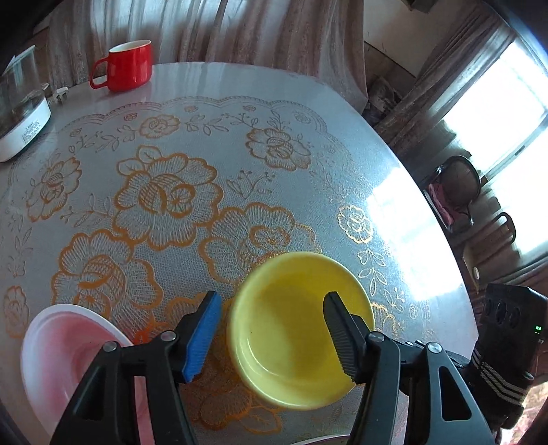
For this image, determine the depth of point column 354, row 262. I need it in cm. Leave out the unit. 22.3
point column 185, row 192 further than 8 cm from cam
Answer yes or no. Yes
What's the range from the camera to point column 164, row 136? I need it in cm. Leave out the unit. 21.3
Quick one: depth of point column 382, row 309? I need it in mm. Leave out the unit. 209
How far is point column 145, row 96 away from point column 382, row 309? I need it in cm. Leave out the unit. 45.9
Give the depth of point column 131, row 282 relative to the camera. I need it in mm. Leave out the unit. 141
